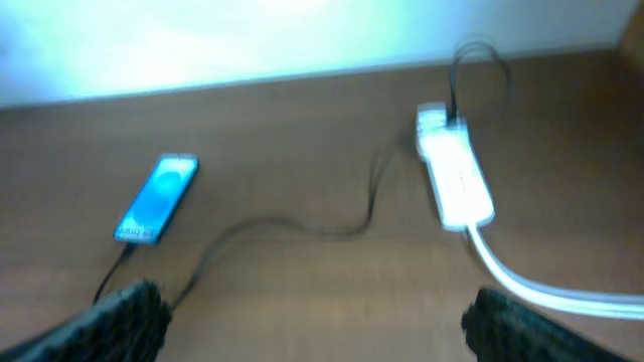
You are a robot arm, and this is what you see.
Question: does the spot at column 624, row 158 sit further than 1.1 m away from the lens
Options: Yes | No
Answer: No

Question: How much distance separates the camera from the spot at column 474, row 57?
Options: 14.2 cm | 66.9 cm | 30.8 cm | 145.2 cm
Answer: 66.9 cm

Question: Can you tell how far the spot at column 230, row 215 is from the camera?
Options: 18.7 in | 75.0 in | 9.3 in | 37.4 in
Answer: 18.7 in

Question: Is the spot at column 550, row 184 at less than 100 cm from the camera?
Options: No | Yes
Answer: Yes

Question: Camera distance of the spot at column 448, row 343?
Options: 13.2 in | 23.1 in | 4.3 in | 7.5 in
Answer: 13.2 in

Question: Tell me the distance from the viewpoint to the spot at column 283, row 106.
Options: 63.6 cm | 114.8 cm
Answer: 63.6 cm

